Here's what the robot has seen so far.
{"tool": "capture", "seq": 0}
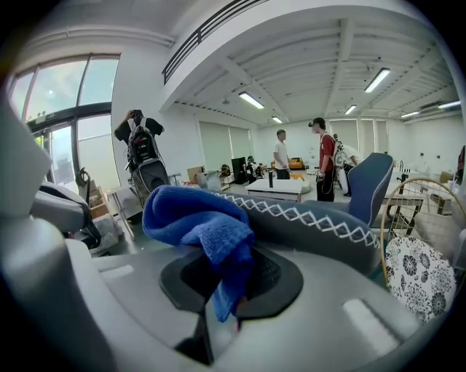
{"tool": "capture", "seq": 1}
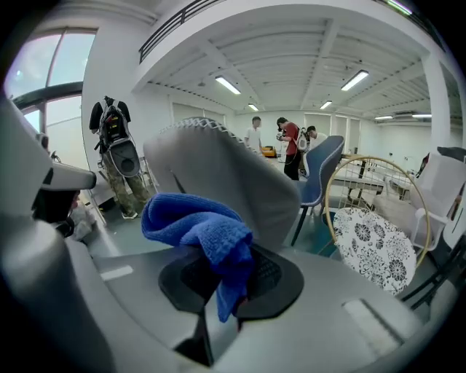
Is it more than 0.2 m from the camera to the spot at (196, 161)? no
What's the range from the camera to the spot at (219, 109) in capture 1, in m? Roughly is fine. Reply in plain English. Looks like 4.7 m.
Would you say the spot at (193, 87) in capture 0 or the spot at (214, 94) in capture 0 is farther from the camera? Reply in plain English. Looks like the spot at (214, 94) in capture 0.
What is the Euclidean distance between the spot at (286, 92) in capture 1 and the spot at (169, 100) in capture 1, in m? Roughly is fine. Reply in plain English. Looks like 4.0 m.
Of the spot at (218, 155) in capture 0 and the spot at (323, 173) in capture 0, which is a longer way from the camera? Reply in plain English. It would be the spot at (218, 155) in capture 0.
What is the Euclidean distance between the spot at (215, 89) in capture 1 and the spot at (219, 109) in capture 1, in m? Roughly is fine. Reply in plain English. About 1.8 m.
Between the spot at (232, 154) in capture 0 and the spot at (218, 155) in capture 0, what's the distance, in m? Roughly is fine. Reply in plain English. Straight line: 0.9 m.
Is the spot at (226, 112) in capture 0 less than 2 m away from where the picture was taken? no
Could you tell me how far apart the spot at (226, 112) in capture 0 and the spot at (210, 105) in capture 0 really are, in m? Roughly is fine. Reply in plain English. Straight line: 1.0 m.
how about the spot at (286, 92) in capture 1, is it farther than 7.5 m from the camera no
